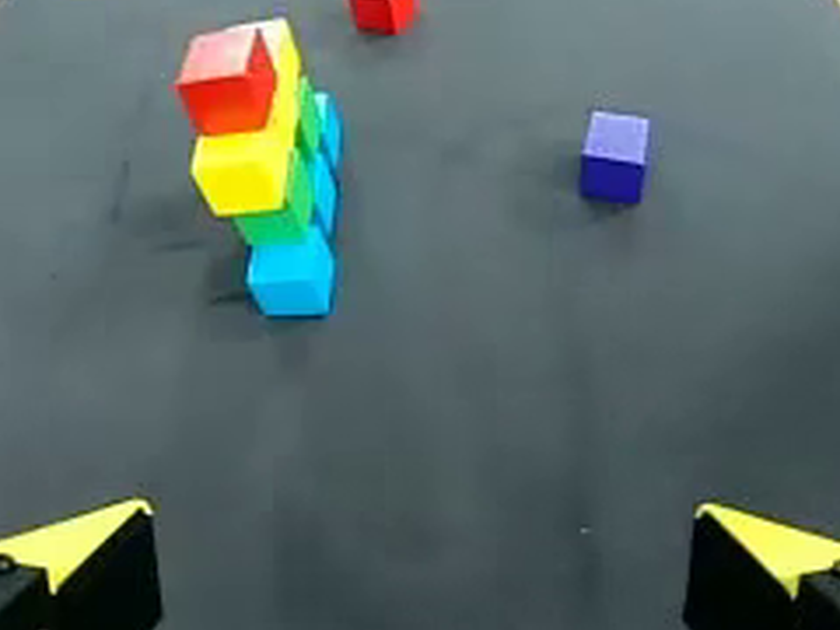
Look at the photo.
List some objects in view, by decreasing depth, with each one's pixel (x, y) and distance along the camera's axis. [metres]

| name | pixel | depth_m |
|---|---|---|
| purple cube | [614, 155] | 0.330 |
| blue cube | [295, 278] | 0.318 |
| green cube | [292, 222] | 0.313 |
| yellow cube | [232, 173] | 0.284 |
| red cube | [225, 78] | 0.266 |

